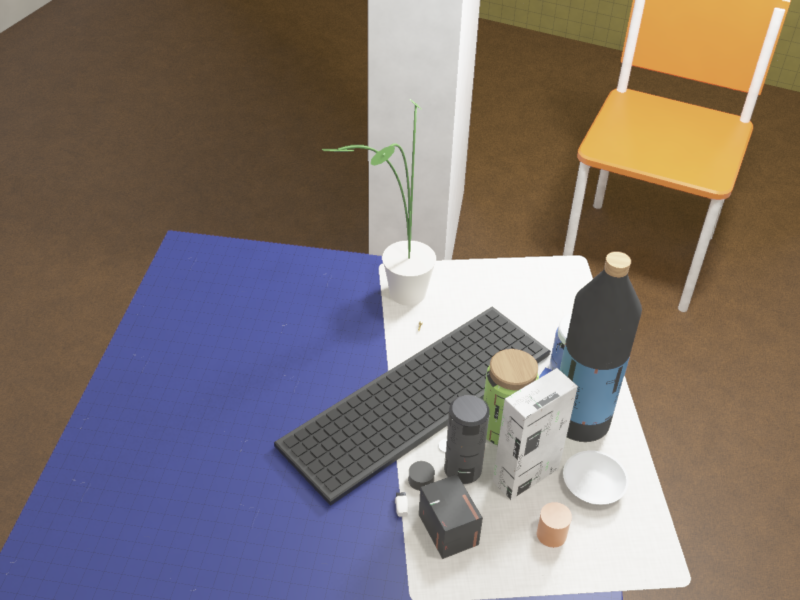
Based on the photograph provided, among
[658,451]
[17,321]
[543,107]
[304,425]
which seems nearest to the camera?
[304,425]

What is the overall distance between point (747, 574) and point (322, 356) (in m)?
1.371

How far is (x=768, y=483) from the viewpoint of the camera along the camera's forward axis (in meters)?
2.489

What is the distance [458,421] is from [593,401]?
0.208 meters

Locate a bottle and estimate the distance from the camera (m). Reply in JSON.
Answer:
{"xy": [600, 347], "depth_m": 1.245}

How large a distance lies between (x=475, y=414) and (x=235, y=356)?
435mm

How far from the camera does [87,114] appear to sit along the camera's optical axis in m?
3.659

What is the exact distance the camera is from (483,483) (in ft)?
4.347

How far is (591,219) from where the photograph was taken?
10.704 ft

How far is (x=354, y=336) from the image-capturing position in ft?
4.999

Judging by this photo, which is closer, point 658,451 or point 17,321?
point 658,451

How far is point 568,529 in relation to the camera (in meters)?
1.241

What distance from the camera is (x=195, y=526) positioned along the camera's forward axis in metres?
1.266

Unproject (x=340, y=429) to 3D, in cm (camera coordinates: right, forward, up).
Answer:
(-8.5, 137.0, -18.5)

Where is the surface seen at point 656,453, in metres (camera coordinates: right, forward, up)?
(0.682, 2.552, -0.408)

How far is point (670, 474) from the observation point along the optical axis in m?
2.503

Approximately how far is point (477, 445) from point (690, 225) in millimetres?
2219

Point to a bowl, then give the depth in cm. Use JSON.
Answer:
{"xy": [595, 477], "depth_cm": 133.1}

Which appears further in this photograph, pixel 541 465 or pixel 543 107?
pixel 543 107
